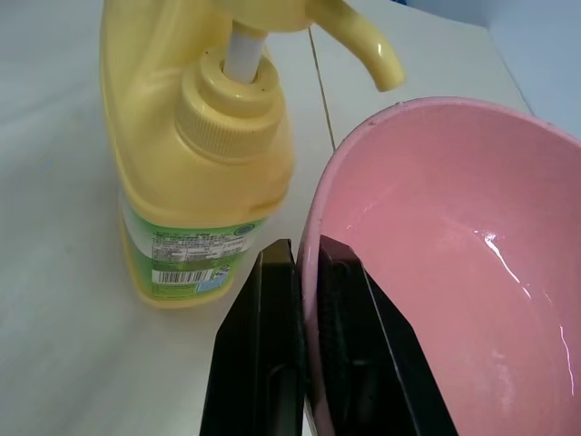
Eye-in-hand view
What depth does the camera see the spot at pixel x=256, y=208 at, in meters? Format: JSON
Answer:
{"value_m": 0.133}
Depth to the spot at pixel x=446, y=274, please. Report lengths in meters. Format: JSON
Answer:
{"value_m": 0.146}
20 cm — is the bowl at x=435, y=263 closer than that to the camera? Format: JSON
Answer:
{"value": true}
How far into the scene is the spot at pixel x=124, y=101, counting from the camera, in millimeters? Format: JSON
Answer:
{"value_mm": 121}
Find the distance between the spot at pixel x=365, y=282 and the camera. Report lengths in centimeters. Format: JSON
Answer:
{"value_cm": 7.2}
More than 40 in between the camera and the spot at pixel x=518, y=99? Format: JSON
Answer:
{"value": false}
